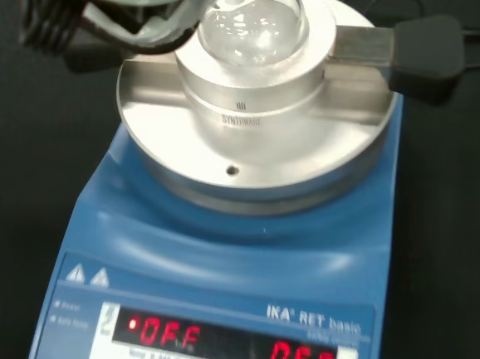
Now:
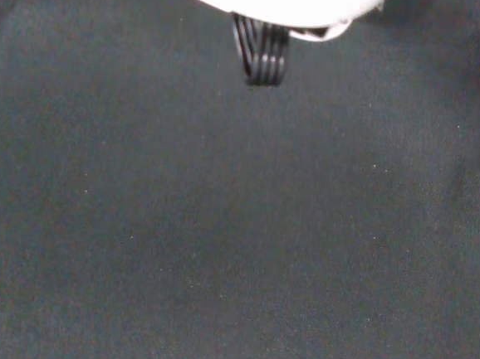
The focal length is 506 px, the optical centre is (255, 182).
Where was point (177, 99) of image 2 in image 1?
out of view
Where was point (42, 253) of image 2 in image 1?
out of view
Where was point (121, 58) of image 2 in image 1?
out of view
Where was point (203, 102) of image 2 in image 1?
out of view
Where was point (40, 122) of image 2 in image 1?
out of view
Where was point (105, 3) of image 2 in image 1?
out of view
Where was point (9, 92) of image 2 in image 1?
out of view
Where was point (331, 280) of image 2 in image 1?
out of view
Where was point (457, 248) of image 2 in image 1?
out of view
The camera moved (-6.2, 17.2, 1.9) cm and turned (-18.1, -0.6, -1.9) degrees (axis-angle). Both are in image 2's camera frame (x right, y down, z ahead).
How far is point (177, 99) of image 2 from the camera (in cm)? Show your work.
Same point in image 1: out of view, so can't triangulate
Depth by eye ≈ 24.0 cm
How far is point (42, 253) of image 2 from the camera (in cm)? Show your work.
Same point in image 1: out of view, so can't triangulate
Depth by eye ≈ 22.1 cm
